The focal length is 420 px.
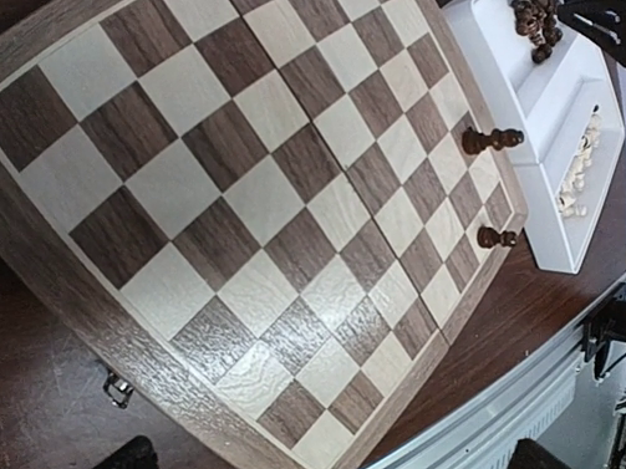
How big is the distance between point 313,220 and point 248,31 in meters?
0.096

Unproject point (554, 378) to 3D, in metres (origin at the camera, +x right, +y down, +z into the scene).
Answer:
(0.291, 0.173, 0.428)

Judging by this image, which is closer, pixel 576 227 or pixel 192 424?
pixel 192 424

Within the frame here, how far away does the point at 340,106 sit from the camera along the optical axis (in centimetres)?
20.9

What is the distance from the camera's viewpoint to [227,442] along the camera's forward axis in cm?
18.2

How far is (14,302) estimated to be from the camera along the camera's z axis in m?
0.150

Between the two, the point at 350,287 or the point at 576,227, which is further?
the point at 576,227

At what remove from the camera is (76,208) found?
144 millimetres

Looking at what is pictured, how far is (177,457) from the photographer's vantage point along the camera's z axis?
192mm

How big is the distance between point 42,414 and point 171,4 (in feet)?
0.633

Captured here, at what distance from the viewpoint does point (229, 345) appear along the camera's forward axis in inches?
7.17

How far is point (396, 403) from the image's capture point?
0.793ft

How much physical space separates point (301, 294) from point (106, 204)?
0.327ft

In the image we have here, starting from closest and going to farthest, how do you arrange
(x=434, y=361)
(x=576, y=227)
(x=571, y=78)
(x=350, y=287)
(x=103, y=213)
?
(x=103, y=213)
(x=350, y=287)
(x=434, y=361)
(x=576, y=227)
(x=571, y=78)

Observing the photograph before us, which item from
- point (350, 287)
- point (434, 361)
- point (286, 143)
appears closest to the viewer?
point (286, 143)

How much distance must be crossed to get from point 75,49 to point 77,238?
7.5 cm

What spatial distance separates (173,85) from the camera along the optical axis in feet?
0.532

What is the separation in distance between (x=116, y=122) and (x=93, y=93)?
15 mm

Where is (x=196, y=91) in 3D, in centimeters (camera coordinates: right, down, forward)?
(-5.0, -6.1, 16.7)

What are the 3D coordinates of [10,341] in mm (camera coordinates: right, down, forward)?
(-134, 45, 148)

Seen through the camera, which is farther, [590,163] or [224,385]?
[590,163]

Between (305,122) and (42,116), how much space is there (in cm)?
11.9

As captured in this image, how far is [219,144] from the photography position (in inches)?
6.89
